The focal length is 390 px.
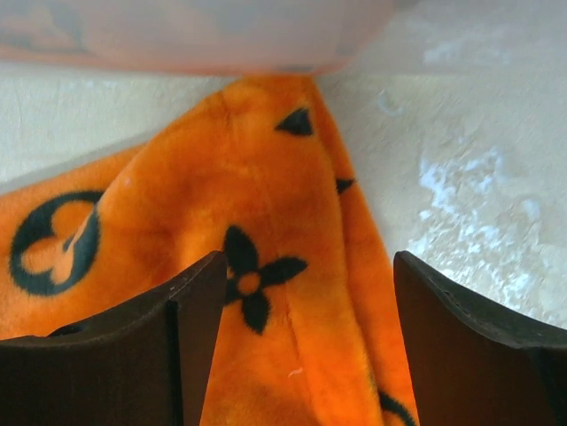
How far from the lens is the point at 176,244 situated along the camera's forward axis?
0.172m

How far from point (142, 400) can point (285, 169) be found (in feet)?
0.343

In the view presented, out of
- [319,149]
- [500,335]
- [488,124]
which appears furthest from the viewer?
[488,124]

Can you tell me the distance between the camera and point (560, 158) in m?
0.183

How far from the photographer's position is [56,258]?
176mm

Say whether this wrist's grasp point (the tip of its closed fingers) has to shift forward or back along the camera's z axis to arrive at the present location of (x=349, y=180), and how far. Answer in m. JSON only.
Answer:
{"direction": "forward", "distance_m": 0.033}

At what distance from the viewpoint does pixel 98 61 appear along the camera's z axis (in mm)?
187

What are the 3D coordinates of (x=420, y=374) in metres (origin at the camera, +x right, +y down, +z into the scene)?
(0.040, 0.047, 0.109)

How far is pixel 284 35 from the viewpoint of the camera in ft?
0.593

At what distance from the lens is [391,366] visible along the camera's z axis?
19.2 cm

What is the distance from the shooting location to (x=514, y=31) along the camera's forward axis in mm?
175

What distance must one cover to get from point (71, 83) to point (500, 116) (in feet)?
0.678

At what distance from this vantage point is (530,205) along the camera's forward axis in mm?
188

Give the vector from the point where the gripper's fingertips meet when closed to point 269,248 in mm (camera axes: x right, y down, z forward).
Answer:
(-16, -2, 23)

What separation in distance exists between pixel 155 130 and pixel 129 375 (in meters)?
0.141

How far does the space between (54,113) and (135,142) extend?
40 mm

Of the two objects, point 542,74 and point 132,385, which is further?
point 542,74

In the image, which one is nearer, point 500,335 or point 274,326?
point 500,335

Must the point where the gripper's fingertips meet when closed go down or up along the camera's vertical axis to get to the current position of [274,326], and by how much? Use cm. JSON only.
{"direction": "down", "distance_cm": 3.5}

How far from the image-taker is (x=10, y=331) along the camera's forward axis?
0.176 m

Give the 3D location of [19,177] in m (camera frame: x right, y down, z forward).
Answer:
(-0.129, -0.017, 0.197)

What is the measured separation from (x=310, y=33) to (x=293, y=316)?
132 millimetres

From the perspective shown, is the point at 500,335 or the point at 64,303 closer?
the point at 500,335

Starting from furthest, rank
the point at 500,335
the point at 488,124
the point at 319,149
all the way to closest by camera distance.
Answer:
the point at 488,124, the point at 319,149, the point at 500,335

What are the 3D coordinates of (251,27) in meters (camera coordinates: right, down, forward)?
(-0.015, -0.086, 0.181)

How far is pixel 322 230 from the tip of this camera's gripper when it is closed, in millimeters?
25

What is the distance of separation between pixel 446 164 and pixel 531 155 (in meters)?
0.043
